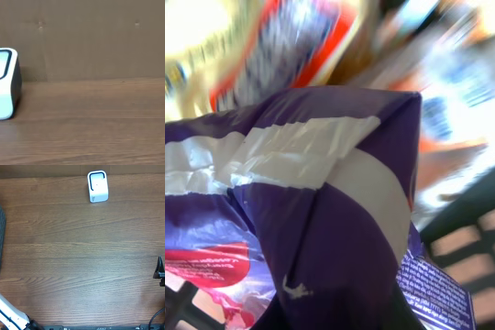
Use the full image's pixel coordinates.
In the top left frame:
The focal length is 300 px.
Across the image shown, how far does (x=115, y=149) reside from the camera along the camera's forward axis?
0.413 metres

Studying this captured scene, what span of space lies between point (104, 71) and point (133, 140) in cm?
24.2

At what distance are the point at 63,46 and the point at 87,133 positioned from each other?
0.235 m

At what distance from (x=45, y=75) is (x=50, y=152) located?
268mm

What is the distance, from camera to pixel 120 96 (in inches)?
22.22

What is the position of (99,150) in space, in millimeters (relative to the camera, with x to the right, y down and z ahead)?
(26, 95, 416)

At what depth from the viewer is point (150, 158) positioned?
15.20 inches

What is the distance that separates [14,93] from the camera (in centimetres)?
53.7

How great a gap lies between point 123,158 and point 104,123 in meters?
0.094

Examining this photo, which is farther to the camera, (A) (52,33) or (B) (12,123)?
(A) (52,33)

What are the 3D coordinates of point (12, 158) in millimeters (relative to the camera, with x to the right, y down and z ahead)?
(-93, 104, 424)

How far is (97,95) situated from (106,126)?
115mm

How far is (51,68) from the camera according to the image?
659mm

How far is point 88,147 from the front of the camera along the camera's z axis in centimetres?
42.4

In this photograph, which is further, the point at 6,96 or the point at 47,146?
the point at 6,96

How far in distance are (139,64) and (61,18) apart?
0.183m

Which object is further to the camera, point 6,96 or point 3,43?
point 3,43

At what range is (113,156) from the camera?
0.401 m

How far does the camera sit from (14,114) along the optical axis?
54.0cm

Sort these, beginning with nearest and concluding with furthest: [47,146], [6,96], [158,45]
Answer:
[47,146] < [6,96] < [158,45]

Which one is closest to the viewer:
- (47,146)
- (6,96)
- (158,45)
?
(47,146)

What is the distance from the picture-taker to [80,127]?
0.476 m

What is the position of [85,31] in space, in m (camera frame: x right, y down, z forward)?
(0.009, -0.102, 0.614)
